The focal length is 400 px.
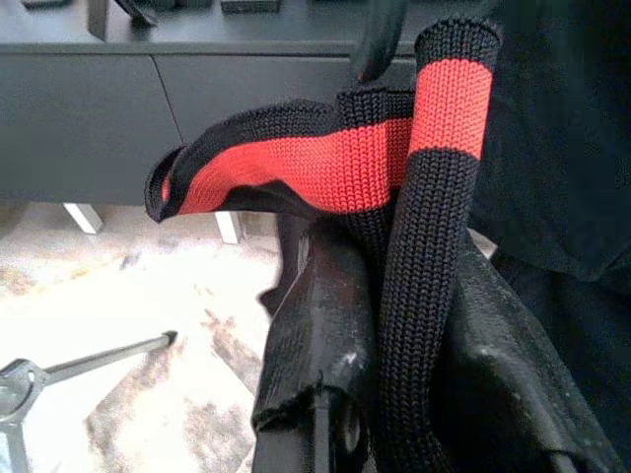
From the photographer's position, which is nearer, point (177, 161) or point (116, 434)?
point (177, 161)

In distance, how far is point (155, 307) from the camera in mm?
924

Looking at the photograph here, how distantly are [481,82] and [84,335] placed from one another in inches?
40.14

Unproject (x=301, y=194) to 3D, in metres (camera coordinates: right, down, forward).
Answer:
(-0.003, -0.007, 0.079)

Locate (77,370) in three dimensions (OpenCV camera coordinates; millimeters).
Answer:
(-380, 218, 623)

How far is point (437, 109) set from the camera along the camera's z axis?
61mm

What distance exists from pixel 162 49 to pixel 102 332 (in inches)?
24.90

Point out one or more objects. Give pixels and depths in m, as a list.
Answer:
- black-and-red garment [394,167]: 0.068 m

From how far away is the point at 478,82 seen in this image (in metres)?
0.061

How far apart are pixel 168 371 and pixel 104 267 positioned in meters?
0.359

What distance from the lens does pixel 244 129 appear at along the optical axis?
0.088m

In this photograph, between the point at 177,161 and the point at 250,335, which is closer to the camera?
the point at 177,161

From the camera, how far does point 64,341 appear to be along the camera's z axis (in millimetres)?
873

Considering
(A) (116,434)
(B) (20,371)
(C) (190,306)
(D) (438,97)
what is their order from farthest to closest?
1. (C) (190,306)
2. (A) (116,434)
3. (B) (20,371)
4. (D) (438,97)

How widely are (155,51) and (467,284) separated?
0.645 meters

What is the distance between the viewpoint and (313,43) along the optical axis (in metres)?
0.544

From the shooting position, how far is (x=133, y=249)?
1.042 meters

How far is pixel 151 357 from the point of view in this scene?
0.847 meters
